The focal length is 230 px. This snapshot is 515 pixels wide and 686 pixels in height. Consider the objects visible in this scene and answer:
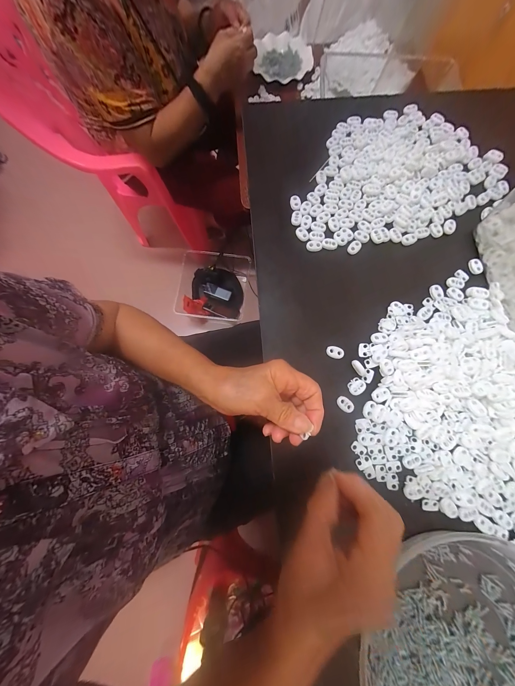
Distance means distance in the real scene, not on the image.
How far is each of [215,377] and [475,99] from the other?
2.040 feet

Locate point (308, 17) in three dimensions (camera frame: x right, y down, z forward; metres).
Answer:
(0.201, -1.285, 0.890)

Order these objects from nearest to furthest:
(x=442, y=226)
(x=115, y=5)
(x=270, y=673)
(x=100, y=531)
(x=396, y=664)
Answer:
(x=270, y=673), (x=100, y=531), (x=396, y=664), (x=442, y=226), (x=115, y=5)

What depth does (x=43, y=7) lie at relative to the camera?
1.444ft

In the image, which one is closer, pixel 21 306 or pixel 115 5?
pixel 21 306

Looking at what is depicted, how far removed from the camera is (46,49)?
1.656ft

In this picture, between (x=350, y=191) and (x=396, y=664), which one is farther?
(x=350, y=191)

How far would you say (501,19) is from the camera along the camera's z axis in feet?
1.65

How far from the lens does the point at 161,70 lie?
571mm

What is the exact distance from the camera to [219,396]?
21.6 cm

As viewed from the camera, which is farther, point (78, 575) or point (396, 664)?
point (396, 664)

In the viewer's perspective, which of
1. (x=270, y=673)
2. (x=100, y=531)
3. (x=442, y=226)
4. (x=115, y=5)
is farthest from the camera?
(x=115, y=5)

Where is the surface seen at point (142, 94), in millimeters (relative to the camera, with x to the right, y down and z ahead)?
(-273, -591, 537)

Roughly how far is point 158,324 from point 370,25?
1.05 m

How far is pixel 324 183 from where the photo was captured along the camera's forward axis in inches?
13.71

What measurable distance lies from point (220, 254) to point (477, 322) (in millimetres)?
939

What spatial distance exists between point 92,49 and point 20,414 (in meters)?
0.80

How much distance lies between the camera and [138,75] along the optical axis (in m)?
0.54

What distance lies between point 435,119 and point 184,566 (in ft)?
4.83

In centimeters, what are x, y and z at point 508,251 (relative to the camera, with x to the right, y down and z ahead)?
(33.5, -12.2, 30.1)

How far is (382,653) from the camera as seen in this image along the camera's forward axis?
23.5 cm

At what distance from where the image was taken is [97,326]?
268mm

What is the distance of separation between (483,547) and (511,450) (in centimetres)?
11.4
